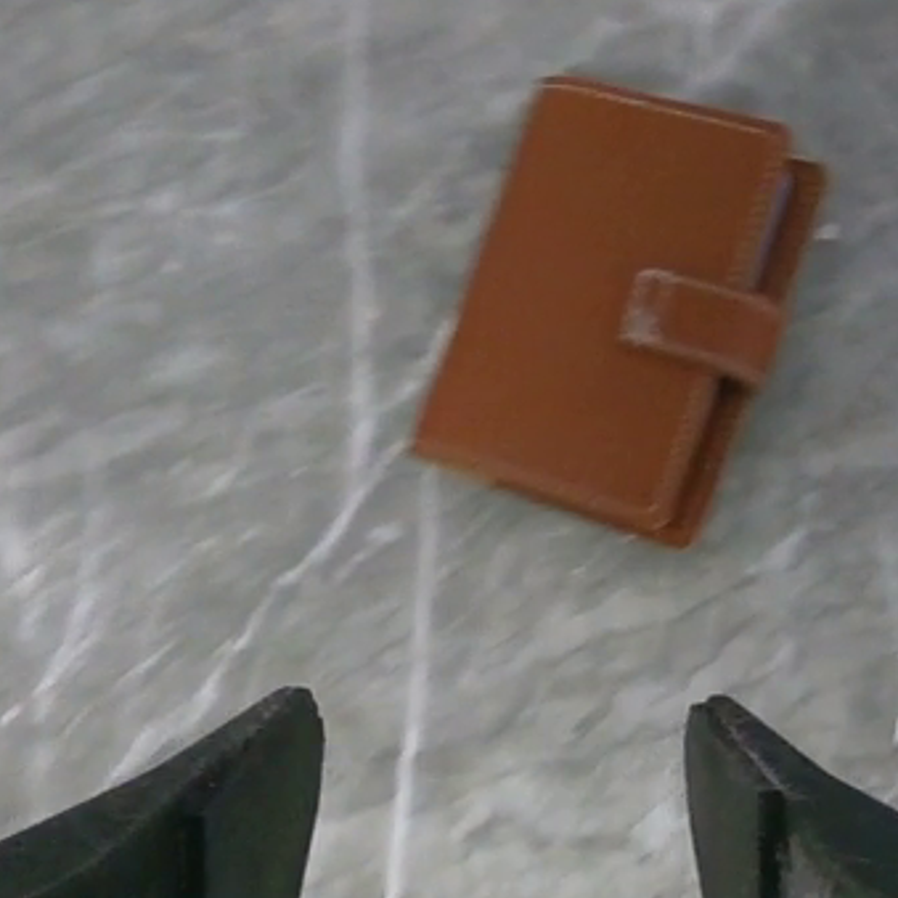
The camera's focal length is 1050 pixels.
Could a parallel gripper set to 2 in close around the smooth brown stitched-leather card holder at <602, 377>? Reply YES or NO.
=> NO
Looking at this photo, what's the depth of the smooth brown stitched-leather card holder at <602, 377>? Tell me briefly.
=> Looks like 10.1 in.
